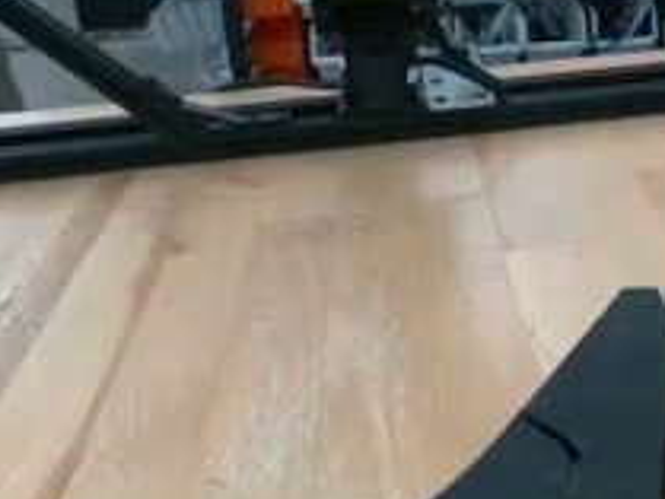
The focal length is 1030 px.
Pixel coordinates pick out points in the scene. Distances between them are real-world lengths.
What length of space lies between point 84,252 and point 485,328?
229 millimetres

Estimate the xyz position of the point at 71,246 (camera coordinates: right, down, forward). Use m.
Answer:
(-0.130, -0.004, 0.578)

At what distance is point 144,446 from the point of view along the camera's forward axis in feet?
1.35

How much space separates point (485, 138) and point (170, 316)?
24.4 cm

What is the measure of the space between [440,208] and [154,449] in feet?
0.71

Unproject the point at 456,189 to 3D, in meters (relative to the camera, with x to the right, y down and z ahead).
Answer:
(0.071, -0.034, 0.576)

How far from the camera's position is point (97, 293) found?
525 millimetres

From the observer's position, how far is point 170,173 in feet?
2.15

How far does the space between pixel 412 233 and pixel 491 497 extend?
0.47 meters

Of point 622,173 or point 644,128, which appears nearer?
point 622,173

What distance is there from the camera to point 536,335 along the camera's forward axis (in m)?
0.43

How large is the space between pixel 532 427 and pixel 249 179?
1.841 feet

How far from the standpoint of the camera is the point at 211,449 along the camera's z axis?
401 millimetres

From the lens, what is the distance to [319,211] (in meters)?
0.58

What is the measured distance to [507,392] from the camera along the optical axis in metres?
0.40

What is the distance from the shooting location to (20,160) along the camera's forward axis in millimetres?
701

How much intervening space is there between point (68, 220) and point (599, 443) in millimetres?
563

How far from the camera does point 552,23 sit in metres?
2.32

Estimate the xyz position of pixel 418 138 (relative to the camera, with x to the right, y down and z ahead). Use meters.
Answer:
(0.059, -0.075, 0.689)
